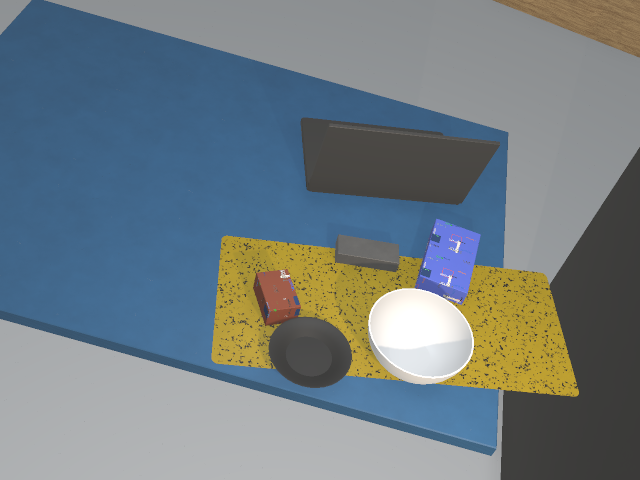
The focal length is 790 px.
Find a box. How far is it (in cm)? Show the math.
Pixel: (367, 253)
Edge pixels: (335, 248), (398, 258)
Size in the image = √((398 - 335)² + (258 - 248)²) = 64 px
Actual size ≈ 12.6 cm
Depth = focal length × actual size / size in the image = 790 × 12.6 / 64 = 155.5 cm
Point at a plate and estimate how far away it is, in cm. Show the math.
Pixel: (310, 352)
Edge pixels: (269, 352), (351, 352)
Size in the image = 351 - 269 = 82 px
Actual size ≈ 14.5 cm
Depth = focal length × actual size / size in the image = 790 × 14.5 / 82 = 139.7 cm
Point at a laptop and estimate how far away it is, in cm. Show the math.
Pixel: (391, 161)
Edge pixels: (303, 153), (480, 173)
Size in the image = √((480 - 303)² + (173 - 153)²) = 178 px
Actual size ≈ 38.3 cm
Depth = focal length × actual size / size in the image = 790 × 38.3 / 178 = 170.0 cm
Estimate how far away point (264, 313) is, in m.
1.398
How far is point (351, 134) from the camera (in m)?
1.494
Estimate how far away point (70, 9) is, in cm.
192.0
